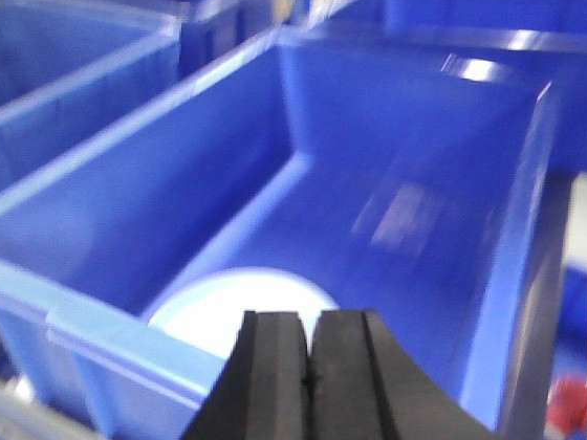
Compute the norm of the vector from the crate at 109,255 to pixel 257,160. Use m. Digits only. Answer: 0.253
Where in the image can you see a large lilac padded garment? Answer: no large lilac padded garment visible
